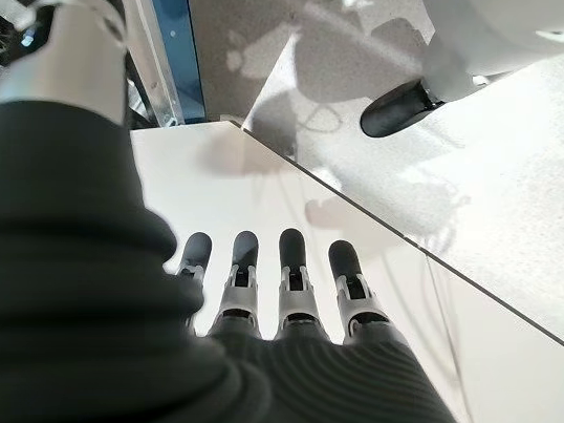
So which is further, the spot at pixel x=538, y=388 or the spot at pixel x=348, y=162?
the spot at pixel x=348, y=162
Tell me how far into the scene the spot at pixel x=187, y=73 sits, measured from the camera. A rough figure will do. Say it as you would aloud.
four hundred two millimetres
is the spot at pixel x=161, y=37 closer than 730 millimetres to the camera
yes
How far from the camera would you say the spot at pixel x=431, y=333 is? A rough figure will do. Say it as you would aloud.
three hundred fifty millimetres
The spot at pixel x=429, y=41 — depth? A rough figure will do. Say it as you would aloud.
five hundred forty-three millimetres
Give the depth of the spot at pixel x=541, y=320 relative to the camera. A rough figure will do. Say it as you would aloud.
six hundred fifty-two millimetres
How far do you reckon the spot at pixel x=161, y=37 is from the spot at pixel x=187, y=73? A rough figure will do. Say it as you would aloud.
seventy-one millimetres
